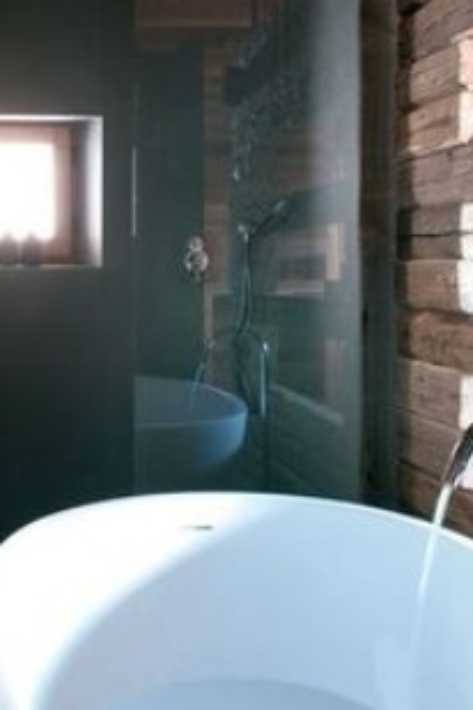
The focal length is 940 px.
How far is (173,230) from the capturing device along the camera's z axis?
366 cm

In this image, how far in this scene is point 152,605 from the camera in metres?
2.33

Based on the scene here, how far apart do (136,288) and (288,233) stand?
27.0 inches

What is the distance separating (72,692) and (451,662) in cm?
81

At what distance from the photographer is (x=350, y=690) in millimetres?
2318

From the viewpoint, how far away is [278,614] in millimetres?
2416

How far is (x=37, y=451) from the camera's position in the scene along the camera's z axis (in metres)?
3.83

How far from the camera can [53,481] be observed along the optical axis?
385 centimetres

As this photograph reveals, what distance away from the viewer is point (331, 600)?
7.78 ft

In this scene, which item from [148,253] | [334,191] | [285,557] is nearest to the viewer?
[285,557]

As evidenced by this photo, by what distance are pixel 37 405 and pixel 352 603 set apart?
1.88 meters

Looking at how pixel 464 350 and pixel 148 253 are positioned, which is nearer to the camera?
pixel 464 350

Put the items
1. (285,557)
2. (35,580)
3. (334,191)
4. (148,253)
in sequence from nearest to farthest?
(35,580)
(285,557)
(334,191)
(148,253)

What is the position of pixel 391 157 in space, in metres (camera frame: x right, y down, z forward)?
(0.47, -0.61, 2.90)

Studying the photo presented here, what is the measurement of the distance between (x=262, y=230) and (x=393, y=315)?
0.81 meters

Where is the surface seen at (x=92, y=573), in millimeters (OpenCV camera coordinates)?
(-334, 502, 2190)

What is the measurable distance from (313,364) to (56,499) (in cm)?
129

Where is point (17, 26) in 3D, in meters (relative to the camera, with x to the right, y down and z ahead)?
(-0.88, -1.33, 3.64)

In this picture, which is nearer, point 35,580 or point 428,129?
point 35,580

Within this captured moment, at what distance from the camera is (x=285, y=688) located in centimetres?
237

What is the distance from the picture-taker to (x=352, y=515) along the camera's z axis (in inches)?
92.2

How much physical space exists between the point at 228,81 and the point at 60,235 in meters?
0.94

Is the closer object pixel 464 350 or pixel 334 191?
pixel 464 350
